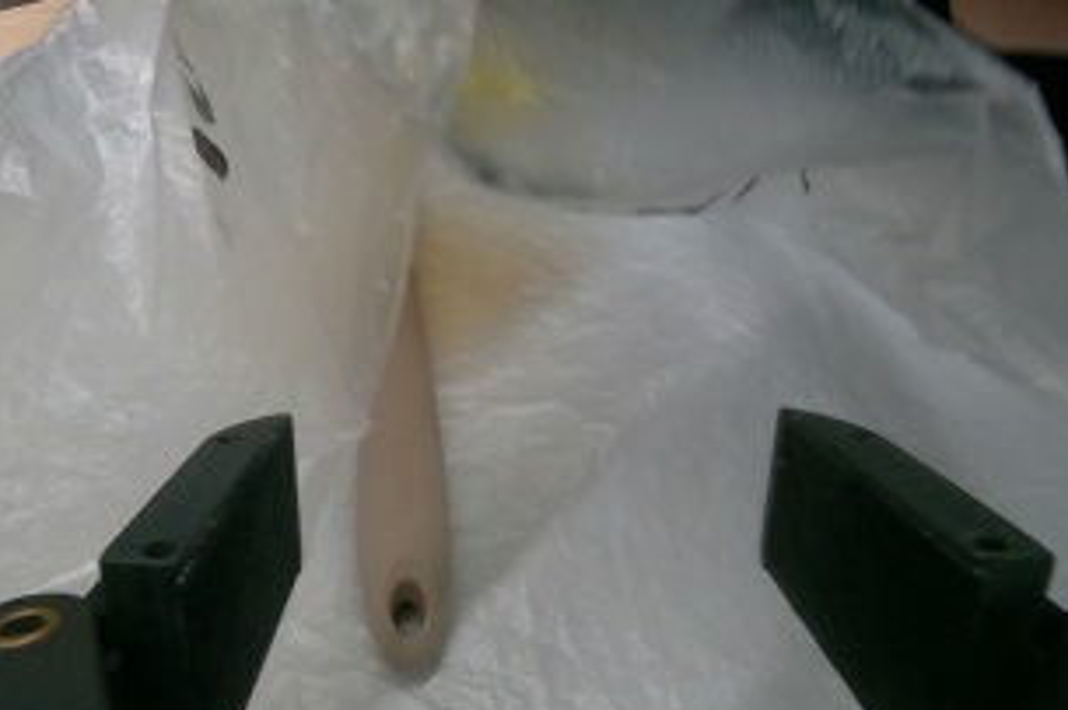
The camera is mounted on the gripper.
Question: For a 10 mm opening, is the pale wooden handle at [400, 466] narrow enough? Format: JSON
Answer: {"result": false}

